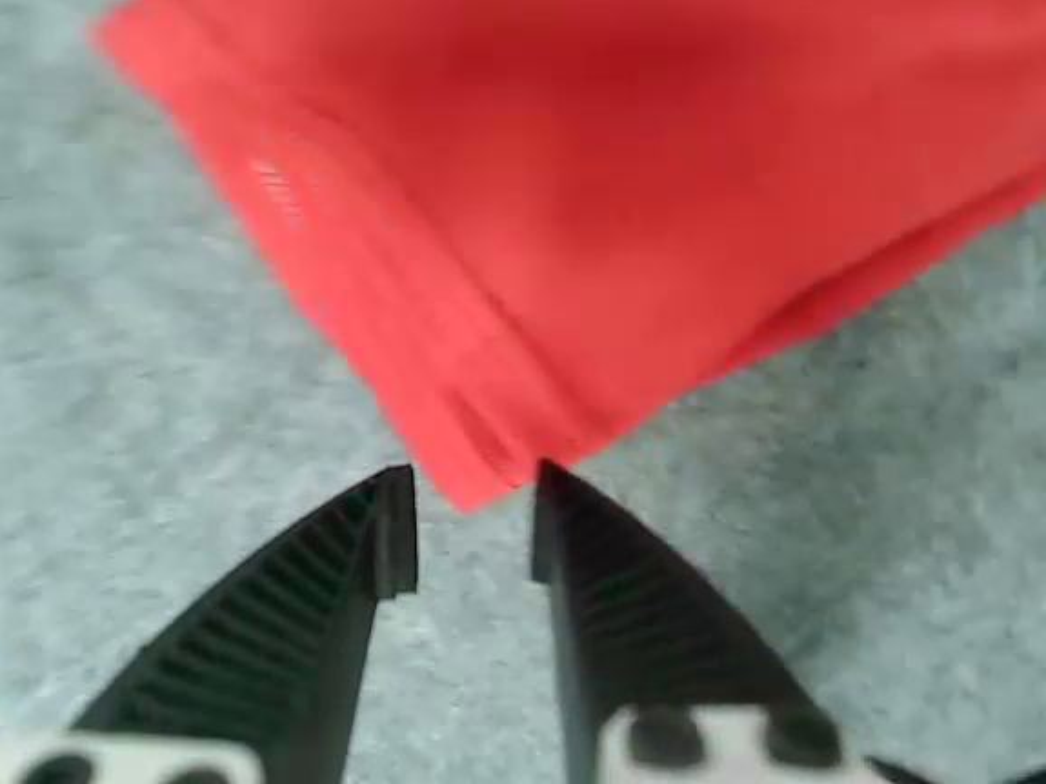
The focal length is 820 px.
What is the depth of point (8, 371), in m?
0.207
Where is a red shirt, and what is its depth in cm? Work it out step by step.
Pixel: (610, 166)
Edges: (235, 211), (1019, 211)
Apparent size = 1019 − 235 = 784 px
Actual size ≈ 17.9 cm
Depth = focal length × actual size / apparent size = 820 × 17.9 / 784 = 18.7 cm
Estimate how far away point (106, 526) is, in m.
0.220
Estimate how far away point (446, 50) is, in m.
0.182
